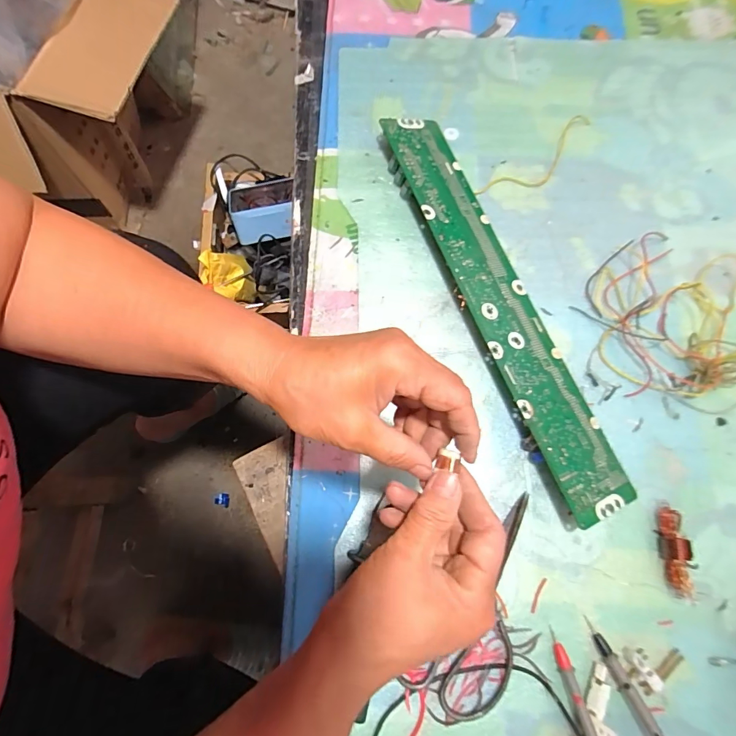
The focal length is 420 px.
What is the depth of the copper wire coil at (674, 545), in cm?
40.5
